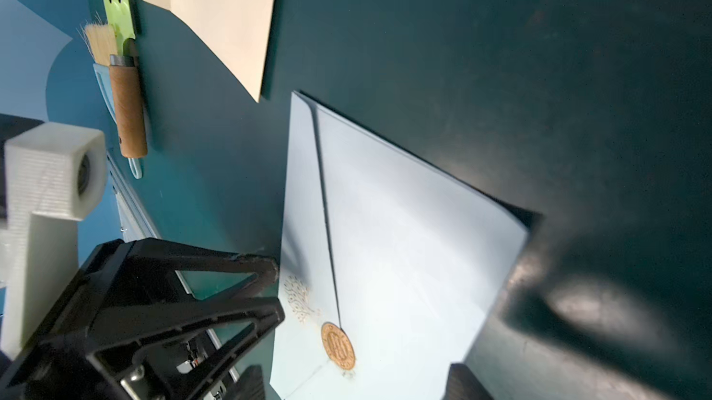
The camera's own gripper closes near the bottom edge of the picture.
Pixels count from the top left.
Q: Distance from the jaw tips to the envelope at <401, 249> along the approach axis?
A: That'd be 0.044 metres.
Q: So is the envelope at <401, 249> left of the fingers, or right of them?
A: I'd say right.
